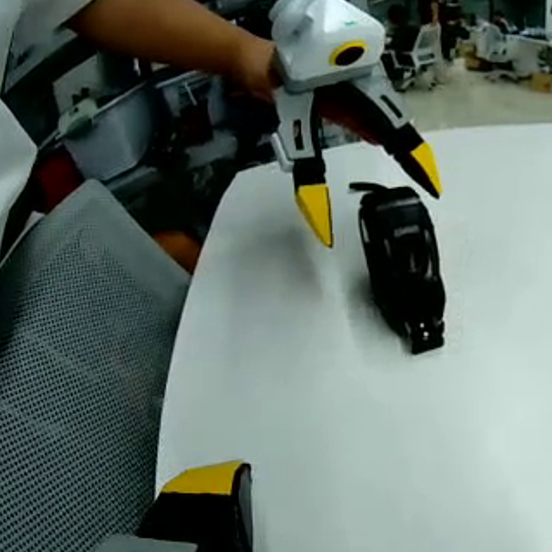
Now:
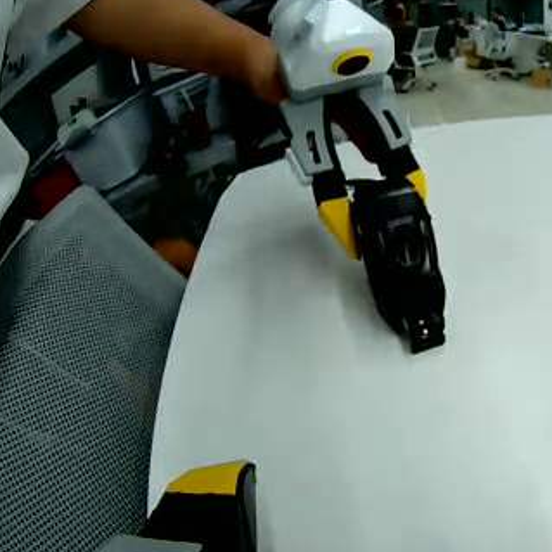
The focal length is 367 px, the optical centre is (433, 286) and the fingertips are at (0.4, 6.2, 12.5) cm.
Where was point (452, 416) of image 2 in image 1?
[449, 416]
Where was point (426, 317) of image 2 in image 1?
[427, 320]
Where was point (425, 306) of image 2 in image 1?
[426, 311]
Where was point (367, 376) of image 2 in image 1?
[366, 378]
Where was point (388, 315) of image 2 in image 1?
[390, 318]
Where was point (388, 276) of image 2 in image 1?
[392, 281]
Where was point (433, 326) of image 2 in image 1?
[433, 328]
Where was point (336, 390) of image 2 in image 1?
[339, 389]
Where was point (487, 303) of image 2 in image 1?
[485, 309]
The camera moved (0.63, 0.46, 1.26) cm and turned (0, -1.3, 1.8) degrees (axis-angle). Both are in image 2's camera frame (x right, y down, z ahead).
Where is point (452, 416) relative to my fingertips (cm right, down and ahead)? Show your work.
Match in image 1: (449, 416)
Lens distortion: small
With the camera's turn undone = (449, 416) rotated by (0, 1.3, -1.8) degrees = (461, 415)
Shift in x = 461 - 452 = 9 px, too small to triangulate
Depth ≈ 19.7 cm
Right of the camera ≈ 1.1 cm
Down from the camera ≈ 7.3 cm
From the fingertips = (right, down, depth) - fingertips = (1.1, 7.3, 19.7) - (0.4, 6.2, 12.5) = (0.7, 1.1, 7.2) cm
Is that point where the fingertips would close? no
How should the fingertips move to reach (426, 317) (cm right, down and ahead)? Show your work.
Match in image 1: (427, 320)
Lens distortion: small
With the camera's turn undone = (427, 320) rotated by (0, 1.3, -1.8) degrees = (436, 320)
Shift in x = 436 - 426 = 10 px
Pixels from centre = 436 - 433 = 3 px
Depth = (focal length × move right - pixels from centre × move ahead) / shift = (367 × 0.63 - 3 × 1.26) / 10 = (231.21 - 3.78) / 10 = 227.43 / 10 = 22.7 cm
Right of the camera = (x - centre x) × depth / focal length = (426 - 433) × 22.7 / 367 = -0.4 cm
Down from the camera = (y - centre y) × depth / focal length = (317 - 286) × 22.7 / 367 = 1.9 cm
From the fingertips = (right, down, depth) - fingertips = (-0.4, 1.9, 22.7) - (0.4, 6.2, 12.5) = (-0.8, -4.3, 10.2) cm
Is that point where the fingertips would close? no
